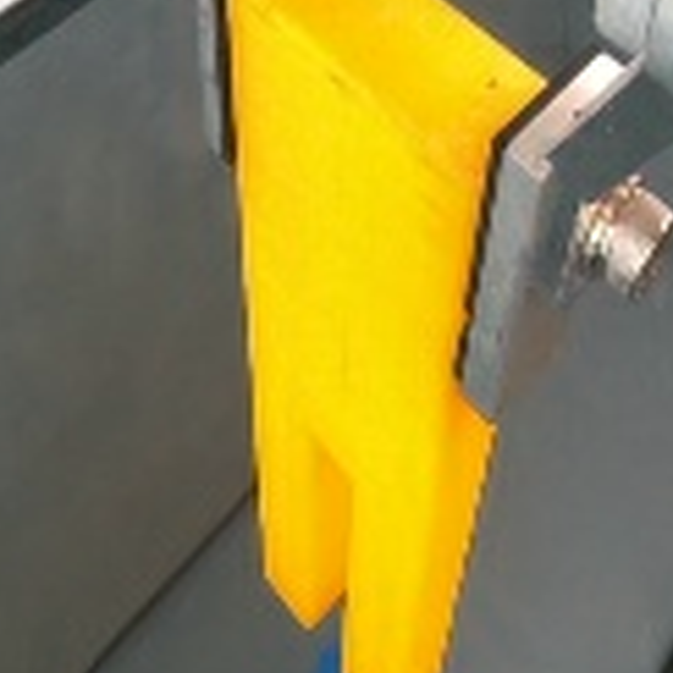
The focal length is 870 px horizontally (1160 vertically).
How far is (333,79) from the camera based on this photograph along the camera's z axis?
0.428 ft

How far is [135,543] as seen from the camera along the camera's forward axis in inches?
17.28

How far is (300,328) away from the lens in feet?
0.57

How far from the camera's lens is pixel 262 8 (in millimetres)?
136

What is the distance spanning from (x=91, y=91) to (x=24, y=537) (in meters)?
0.17

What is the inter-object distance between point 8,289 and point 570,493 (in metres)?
0.31

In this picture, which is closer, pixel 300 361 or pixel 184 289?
pixel 300 361

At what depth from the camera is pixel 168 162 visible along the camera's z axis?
1.489 ft

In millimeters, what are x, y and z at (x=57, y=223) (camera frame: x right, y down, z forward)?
(-136, -41, 421)

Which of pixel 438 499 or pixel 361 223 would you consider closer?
pixel 361 223

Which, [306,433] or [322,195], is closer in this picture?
[322,195]

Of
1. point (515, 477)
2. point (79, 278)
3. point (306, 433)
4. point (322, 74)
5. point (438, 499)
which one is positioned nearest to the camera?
point (322, 74)

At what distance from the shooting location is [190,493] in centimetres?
45.6

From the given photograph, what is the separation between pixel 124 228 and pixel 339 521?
0.25 metres

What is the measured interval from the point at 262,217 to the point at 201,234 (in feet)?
1.00

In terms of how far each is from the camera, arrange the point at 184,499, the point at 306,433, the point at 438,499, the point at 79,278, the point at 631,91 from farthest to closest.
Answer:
the point at 184,499, the point at 79,278, the point at 306,433, the point at 438,499, the point at 631,91

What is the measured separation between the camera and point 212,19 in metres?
0.14

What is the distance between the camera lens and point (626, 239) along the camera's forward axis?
0.10m

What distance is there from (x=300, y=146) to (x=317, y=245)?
1.5cm

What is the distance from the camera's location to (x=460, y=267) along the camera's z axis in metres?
0.13

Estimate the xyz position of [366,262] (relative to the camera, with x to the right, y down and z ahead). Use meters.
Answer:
(0.005, -0.009, 0.145)

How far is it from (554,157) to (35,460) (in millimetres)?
358

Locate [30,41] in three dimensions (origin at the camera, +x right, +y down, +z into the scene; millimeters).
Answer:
(-147, -106, 417)
